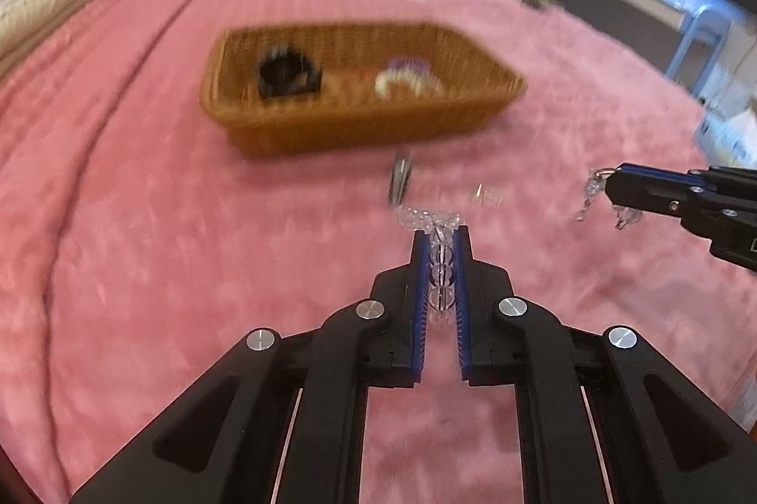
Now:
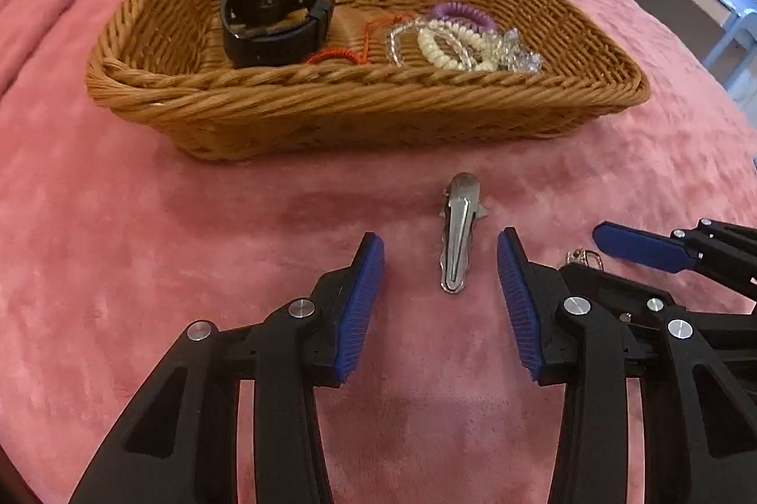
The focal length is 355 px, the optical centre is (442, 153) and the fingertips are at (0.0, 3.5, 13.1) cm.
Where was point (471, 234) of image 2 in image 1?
[405, 188]
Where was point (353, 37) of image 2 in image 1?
[337, 88]
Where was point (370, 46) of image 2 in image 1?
[348, 93]
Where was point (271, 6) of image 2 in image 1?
[285, 75]
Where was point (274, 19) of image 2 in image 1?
[287, 81]
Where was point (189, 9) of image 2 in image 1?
[234, 79]
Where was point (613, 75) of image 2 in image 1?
[505, 83]
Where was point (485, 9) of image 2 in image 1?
[424, 59]
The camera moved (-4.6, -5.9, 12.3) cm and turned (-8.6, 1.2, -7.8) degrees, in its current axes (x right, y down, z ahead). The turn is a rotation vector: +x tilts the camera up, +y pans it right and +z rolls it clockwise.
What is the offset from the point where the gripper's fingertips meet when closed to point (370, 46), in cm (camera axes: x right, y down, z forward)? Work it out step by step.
Same point in image 1: (348, 93)
Lens distortion: small
Without the rotation = (348, 93) rotated by (8.6, -1.2, 7.8) degrees = (349, 22)
Shift in y = 22 - 46 = -24 px
Pixels from centre = 22 - 153 = -131 px
Depth = (focal length × move down - pixels from centre × move ahead) / shift = (355 × (-5.9) - (-131) × 12.3) / (-24) = (-2094.5 - (-1611.3)) / (-24) = -483.2 / (-24) = 20.1 cm
Right of the camera ≈ -4.3 cm
Down from the camera ≈ -6.3 cm
From the fingertips = (right, down, depth) - fingertips = (-4.3, -6.3, 20.1) - (0.0, 3.5, 13.1) = (-4.3, -9.8, 7.0) cm
Between the fingers? no
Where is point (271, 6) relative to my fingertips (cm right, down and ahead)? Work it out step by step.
Same point in image 1: (285, 75)
Lens distortion: too large to triangulate
Depth ≈ 17.6 cm
Right of the camera ≈ -10.0 cm
Down from the camera ≈ -8.6 cm
From the fingertips = (right, down, depth) - fingertips = (-10.0, -8.6, 17.6) - (0.0, 3.5, 13.1) = (-10.0, -12.1, 4.5) cm
Between the fingers? no
